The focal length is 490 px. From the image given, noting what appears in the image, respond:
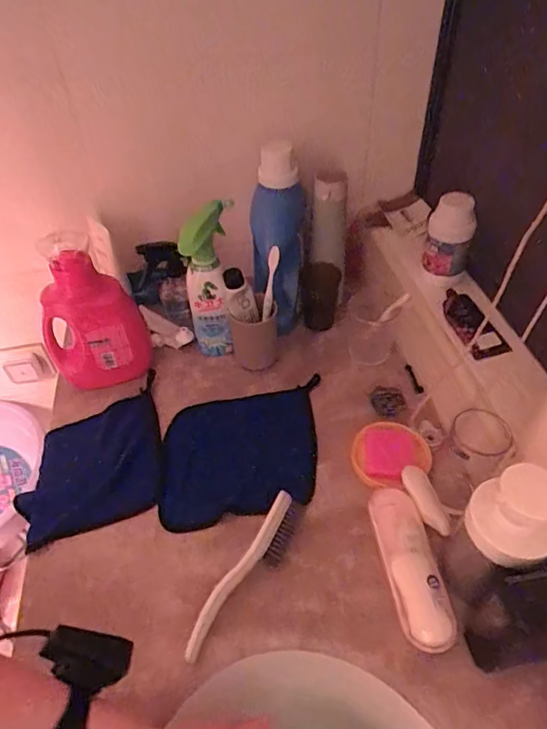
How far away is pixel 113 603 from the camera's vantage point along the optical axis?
1.821ft

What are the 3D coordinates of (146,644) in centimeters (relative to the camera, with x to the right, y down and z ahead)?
(-13.4, 29.6, 52.1)

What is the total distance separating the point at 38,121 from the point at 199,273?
0.301 metres

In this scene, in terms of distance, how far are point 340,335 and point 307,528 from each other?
341 mm

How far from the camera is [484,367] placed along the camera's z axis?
62.1cm

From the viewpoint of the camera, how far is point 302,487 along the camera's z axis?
609mm

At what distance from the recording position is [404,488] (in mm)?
617

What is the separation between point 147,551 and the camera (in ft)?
1.922

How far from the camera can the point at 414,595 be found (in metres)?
0.506

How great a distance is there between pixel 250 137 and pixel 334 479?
21.25 inches

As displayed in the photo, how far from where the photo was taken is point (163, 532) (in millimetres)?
596

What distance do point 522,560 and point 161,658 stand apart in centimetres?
36.9

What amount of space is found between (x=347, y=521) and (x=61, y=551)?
343 millimetres

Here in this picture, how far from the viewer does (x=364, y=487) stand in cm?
61.8

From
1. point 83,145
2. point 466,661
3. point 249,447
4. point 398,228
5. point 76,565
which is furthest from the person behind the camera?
point 398,228

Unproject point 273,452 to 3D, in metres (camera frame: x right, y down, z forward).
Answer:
(0.000, 0.118, 0.657)

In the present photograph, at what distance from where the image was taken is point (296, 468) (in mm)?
630

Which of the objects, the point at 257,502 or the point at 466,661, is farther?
the point at 257,502

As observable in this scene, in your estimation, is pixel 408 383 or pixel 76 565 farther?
pixel 408 383

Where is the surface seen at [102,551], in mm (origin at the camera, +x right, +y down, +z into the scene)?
(-204, 224, 589)

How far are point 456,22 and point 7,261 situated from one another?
82.3cm

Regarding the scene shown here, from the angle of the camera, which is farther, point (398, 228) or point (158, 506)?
point (398, 228)

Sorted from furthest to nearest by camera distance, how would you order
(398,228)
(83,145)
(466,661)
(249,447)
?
(398,228) > (83,145) > (249,447) > (466,661)
